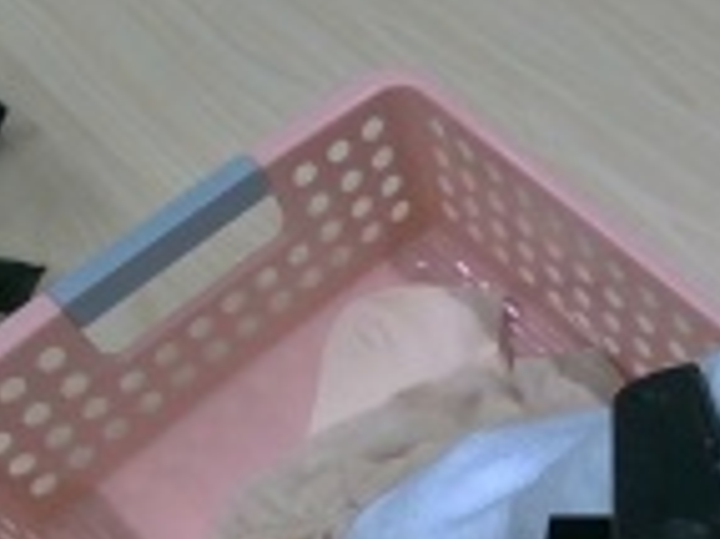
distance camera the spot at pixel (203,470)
42.4 cm.
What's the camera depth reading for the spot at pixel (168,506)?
41.8 cm.
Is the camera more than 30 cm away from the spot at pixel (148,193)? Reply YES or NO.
YES.
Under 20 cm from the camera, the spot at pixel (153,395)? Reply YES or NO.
NO.
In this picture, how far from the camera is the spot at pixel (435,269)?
45.5 cm.
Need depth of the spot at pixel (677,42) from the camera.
50.6 cm.
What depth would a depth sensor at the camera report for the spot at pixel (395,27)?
54.3 cm.
